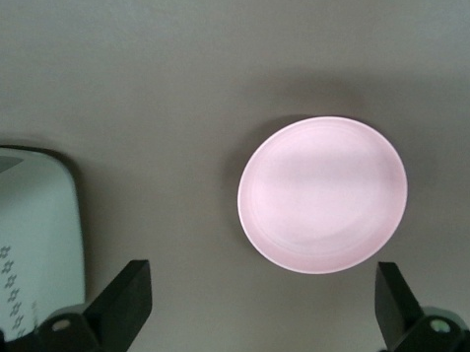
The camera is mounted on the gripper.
What's the distance to the pink plate from the camera position? Reply in plain English.
Answer: I'd say 46.8 cm.
Width across the pink plate, please. Reply in plain English.
Answer: My estimate is 20.1 cm.
